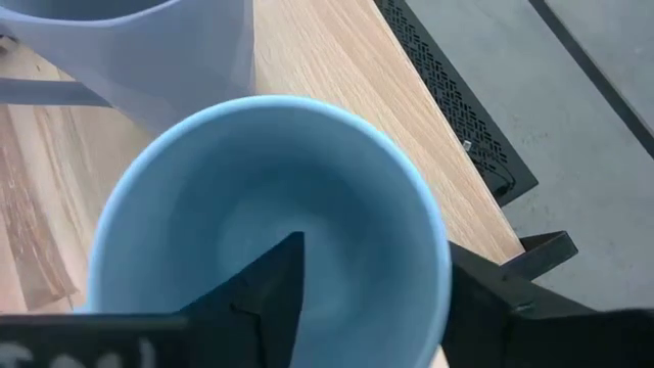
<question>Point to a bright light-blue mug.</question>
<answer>column 235, row 225</answer>
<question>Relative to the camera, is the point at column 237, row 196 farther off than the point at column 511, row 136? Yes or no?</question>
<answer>No.</answer>
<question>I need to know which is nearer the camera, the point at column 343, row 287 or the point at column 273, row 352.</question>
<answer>The point at column 273, row 352.</answer>
